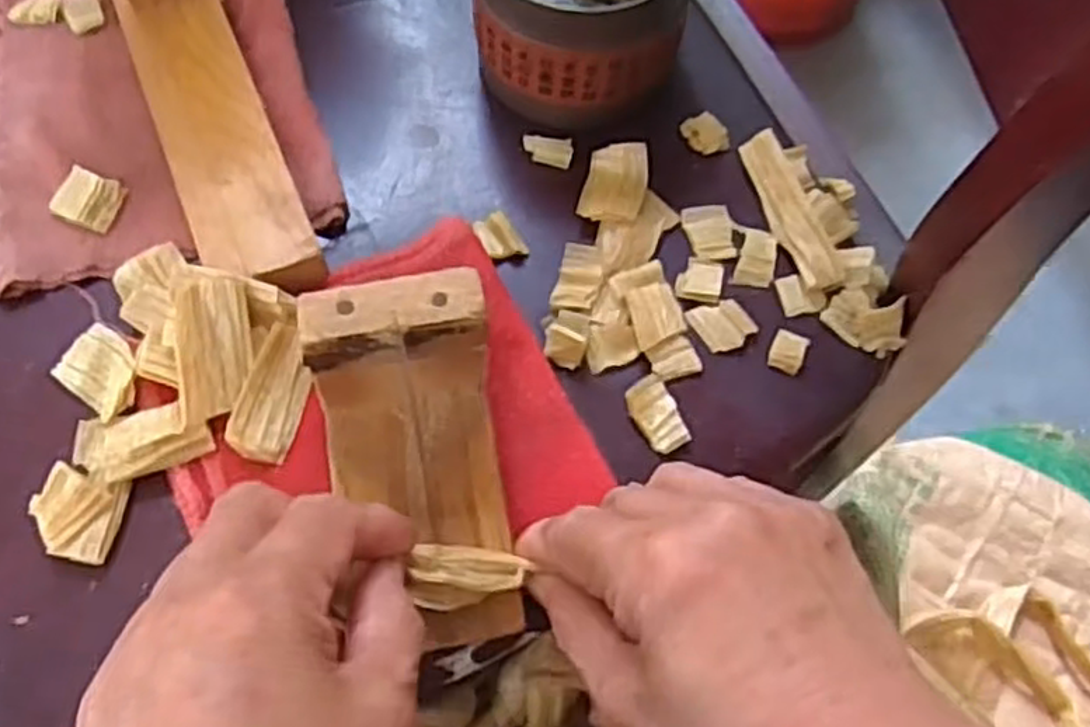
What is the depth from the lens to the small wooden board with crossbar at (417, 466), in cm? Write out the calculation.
Edge pixels: (388, 277), (443, 647)
Real span across the view ≈ 12.4 cm
Span in the image = √((443 - 388)² + (647 - 277)²) = 374 px
Focal length ≈ 950 px
Depth = focal length × real span / span in the image = 950 × 12.4 / 374 = 31.5 cm
